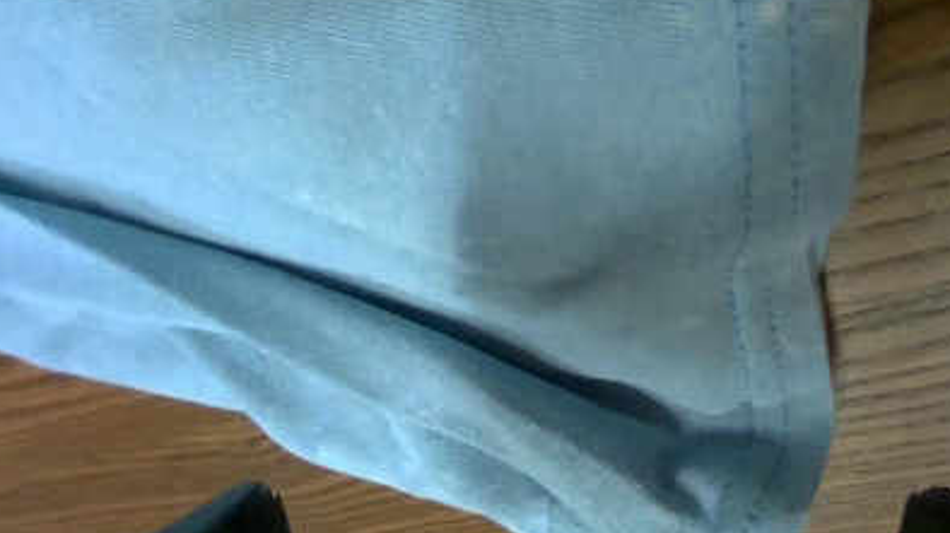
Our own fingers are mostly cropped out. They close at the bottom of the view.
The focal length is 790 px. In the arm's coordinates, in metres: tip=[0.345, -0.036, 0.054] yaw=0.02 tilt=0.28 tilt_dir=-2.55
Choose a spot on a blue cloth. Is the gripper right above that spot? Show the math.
Blue cloth: pixel (353, 157)
Going straight down, the gripper lands at: (663, 276)
Offset right in the image ≈ -0.056 m
Offset up in the image ≈ 0.018 m
Image right, in the arm's axes = (cos(yaw), sin(yaw)) = (cos(0.02), sin(0.02)) = (1.000, 0.020)
Image up, in the arm's axes = (-sin(yaw), cos(yaw)) = (-0.020, 1.000)
Move = offset right · image right + offset up · image up = -0.056 · (1.000, 0.020) + 0.018 · (-0.020, 1.000) = (-0.056, 0.017) m
New position = tip + move = (0.345, -0.036) + (-0.056, 0.017) = (0.289, -0.019) m
Length of the move = √((-0.056)² + 0.017²) = 0.059 m
Lined up (within 0.02 m)? 0.059 ≥ 0.02, so no
